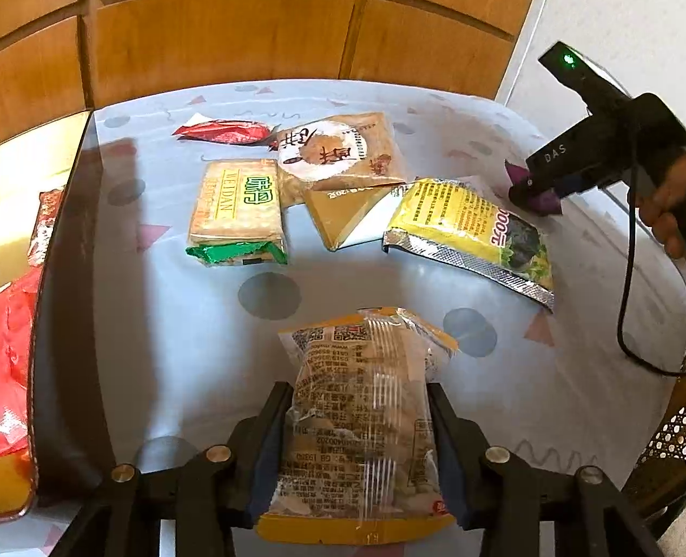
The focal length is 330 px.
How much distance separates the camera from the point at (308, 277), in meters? Approximately 0.172 meters.
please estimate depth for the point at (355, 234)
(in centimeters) 18.8 centimeters from the camera.
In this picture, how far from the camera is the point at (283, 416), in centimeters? The depth is 9.8 centimeters.
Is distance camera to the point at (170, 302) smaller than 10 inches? Yes
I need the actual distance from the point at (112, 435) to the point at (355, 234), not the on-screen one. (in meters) ~0.159 meters
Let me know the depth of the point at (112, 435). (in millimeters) About 97 millimeters.
